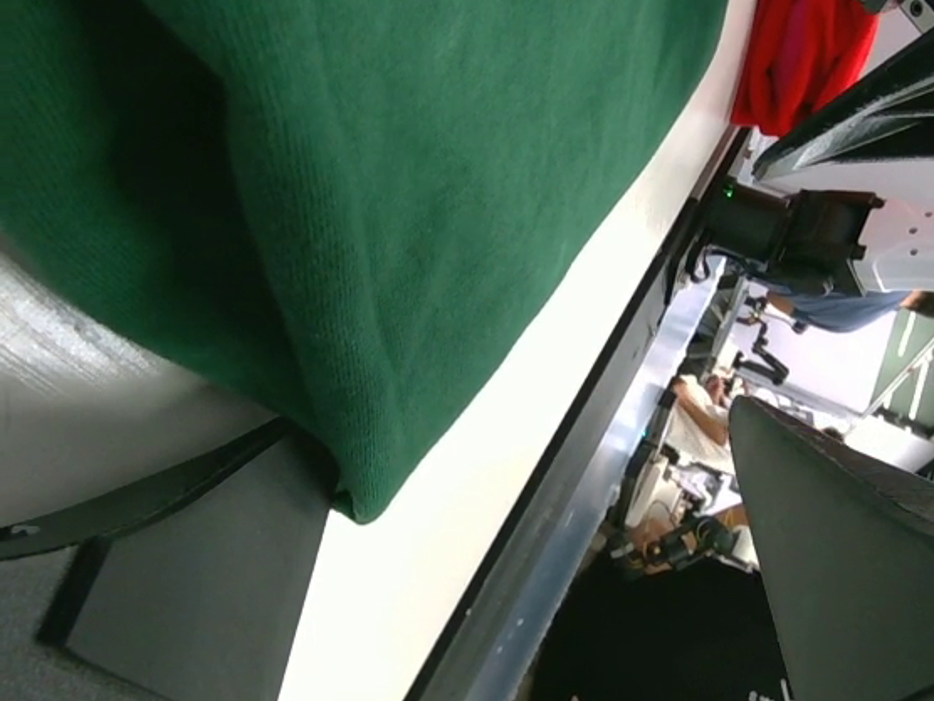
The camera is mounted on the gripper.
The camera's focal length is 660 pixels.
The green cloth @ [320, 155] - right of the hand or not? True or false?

False.

